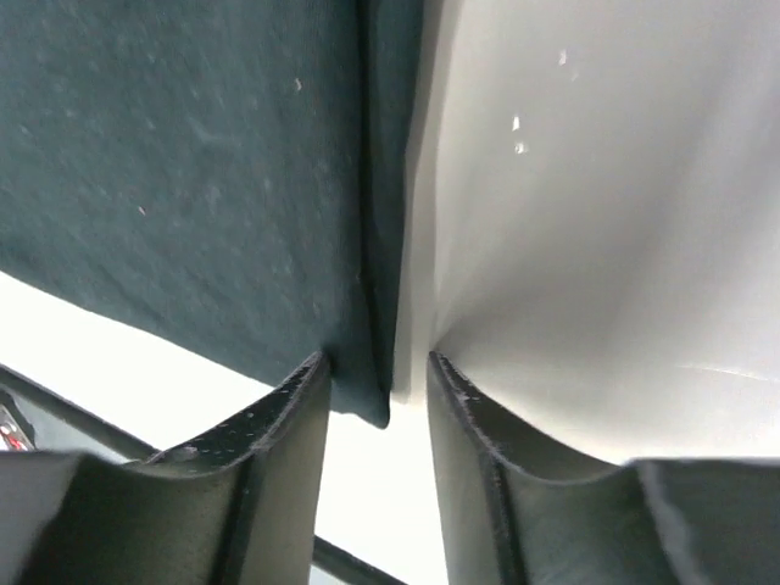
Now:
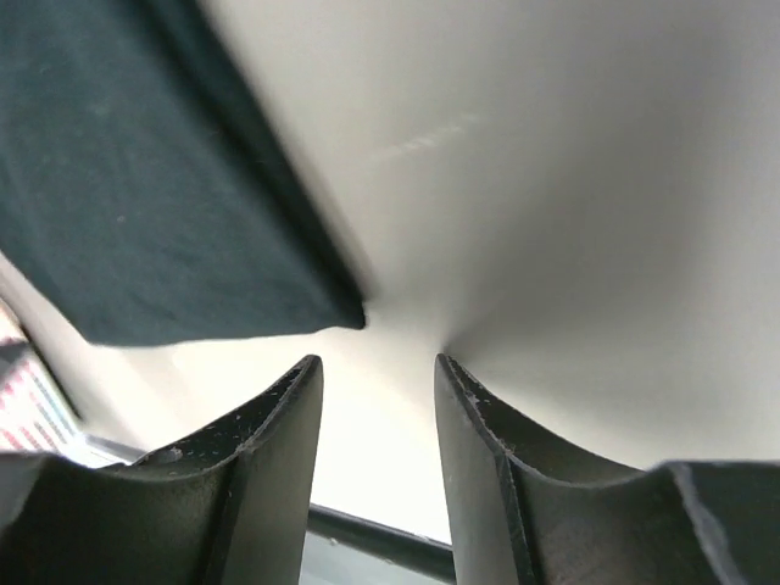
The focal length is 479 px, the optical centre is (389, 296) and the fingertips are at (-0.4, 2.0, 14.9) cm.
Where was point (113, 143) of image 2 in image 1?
[196, 164]
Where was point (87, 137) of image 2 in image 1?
[158, 135]
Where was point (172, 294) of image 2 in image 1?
[173, 304]
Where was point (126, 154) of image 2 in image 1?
[209, 183]
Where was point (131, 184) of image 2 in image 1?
[190, 203]
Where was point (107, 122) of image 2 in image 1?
[207, 147]
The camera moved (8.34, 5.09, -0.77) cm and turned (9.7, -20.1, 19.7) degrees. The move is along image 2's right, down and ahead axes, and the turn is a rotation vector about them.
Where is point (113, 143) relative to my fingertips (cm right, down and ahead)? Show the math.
In image 1: (196, 164)
Lens distortion: small
With the camera's turn undone = (196, 164) rotated by (-9.7, 20.1, -19.7) degrees = (357, 292)
Shift in x = 357 − 113 = 244 px
Pixels from centre = 357 − 389 = -32 px
Depth = (focal length × move right − pixels from centre × move ahead) / shift = (479 × 8.34 − (-32) × (-0.77)) / 244 = (3994.86 − 24.64) / 244 = 3970.22 / 244 = 16.3 cm
Right of the camera = (x − centre x) × depth / focal length = (113 − 389) × 16.3 / 479 = -9.4 cm
Down from the camera = (y − centre y) × depth / focal length = (143 − 296) × 16.3 / 479 = -5.2 cm
From the fingertips = (right, down, depth) − fingertips = (-9.4, -5.2, 16.3) − (-0.4, 2.0, 14.9) = (-9.0, -7.2, 1.4) cm
Between the fingers? no
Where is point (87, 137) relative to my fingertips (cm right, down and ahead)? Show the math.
In image 1: (158, 135)
Lens distortion: small
With the camera's turn undone = (158, 135) rotated by (-9.7, 20.1, -19.7) degrees = (321, 281)
Shift in x = 321 − 87 = 234 px
Pixels from centre = 321 − 389 = -68 px
Depth = (focal length × move right − pixels from centre × move ahead) / shift = (479 × 8.34 − (-68) × (-0.77)) / 234 = (3994.86 − 52.36) / 234 = 3942.5 / 234 = 16.8 cm
Right of the camera ≈ -10.8 cm
Down from the camera ≈ -5.7 cm
From the fingertips = (right, down, depth) − fingertips = (-10.8, -5.7, 16.8) − (-0.4, 2.0, 14.9) = (-10.4, -7.7, 1.9) cm
Between the fingers? no
